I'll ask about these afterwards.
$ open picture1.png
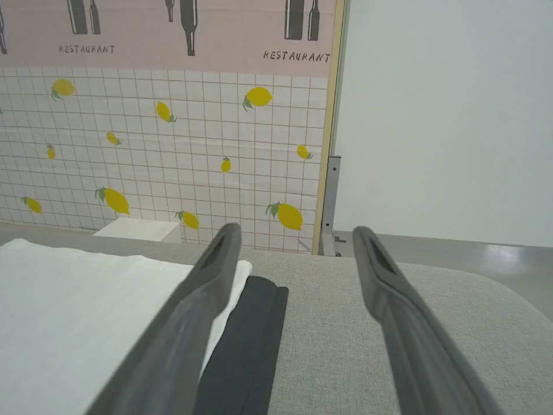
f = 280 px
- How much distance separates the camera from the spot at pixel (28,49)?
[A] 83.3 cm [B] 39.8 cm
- A
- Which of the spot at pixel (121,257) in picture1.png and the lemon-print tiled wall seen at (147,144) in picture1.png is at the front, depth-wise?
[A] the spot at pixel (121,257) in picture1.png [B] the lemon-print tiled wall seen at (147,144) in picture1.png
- A
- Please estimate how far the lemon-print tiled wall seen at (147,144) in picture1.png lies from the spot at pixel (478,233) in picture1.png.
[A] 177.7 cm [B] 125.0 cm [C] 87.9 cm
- B
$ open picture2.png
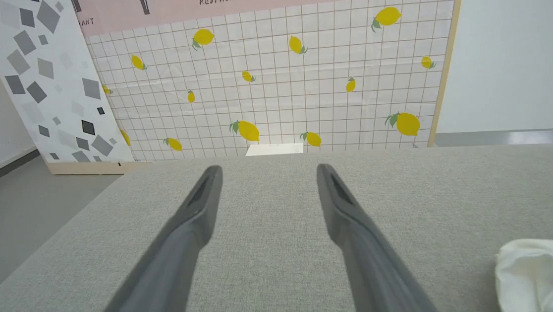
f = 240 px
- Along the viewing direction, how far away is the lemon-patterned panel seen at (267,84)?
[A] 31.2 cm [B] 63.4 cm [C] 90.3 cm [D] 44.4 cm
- C
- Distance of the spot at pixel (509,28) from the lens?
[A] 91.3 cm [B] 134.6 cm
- A
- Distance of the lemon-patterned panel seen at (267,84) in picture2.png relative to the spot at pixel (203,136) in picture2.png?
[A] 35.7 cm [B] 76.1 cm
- A
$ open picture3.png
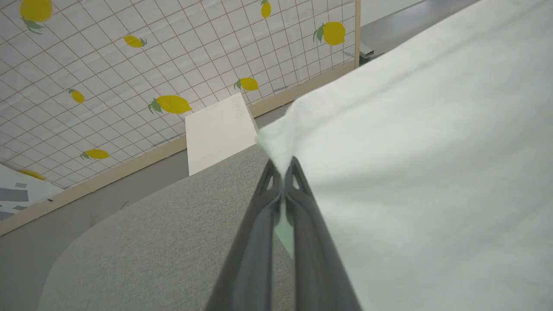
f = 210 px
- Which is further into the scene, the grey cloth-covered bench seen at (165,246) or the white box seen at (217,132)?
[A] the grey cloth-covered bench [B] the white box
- B
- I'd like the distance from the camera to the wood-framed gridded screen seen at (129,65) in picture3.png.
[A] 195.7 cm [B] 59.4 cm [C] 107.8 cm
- B
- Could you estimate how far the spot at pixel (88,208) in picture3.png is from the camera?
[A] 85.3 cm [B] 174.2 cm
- A
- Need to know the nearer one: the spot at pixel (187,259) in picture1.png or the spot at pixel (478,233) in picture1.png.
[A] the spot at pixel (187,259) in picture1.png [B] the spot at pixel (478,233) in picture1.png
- A
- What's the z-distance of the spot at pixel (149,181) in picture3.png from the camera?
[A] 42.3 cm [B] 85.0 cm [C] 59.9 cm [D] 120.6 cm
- B
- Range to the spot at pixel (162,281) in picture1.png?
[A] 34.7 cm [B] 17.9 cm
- A
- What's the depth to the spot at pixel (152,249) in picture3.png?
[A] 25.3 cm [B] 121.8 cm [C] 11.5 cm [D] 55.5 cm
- A
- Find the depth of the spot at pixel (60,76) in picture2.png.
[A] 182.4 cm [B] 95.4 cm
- B
